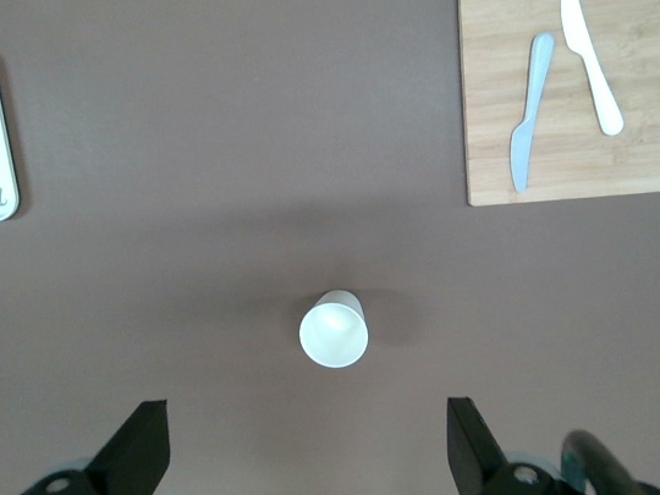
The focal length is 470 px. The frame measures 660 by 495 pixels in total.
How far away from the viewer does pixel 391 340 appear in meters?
0.610

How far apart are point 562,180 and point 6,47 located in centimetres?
69.1

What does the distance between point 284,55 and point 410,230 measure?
0.256 metres

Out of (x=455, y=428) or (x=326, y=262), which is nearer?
(x=455, y=428)

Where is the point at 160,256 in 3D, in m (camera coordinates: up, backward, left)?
(-0.011, -0.617, 0.219)

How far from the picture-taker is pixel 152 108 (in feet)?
1.896

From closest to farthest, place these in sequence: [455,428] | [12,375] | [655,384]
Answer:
[455,428], [655,384], [12,375]

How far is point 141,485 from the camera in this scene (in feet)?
0.431

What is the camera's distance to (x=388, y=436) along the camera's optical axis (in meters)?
0.639

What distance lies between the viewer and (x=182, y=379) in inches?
25.65

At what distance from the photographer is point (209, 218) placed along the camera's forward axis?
60.0cm

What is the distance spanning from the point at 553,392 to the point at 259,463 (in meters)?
0.406

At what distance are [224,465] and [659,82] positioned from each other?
0.729 m

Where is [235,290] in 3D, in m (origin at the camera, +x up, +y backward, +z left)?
(-0.055, -0.617, 0.122)

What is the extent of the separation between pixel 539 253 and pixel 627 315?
13.5 centimetres

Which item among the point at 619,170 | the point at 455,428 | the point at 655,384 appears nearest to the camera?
the point at 455,428

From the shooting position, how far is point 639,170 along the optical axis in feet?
1.734

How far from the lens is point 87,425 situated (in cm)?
68.3

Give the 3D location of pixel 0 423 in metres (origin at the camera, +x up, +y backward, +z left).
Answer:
(-0.255, -0.696, 0.477)

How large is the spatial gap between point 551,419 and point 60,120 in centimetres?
73.5

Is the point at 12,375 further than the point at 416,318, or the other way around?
the point at 12,375

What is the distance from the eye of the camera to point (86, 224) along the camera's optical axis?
0.618 m

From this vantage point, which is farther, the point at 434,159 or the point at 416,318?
the point at 416,318
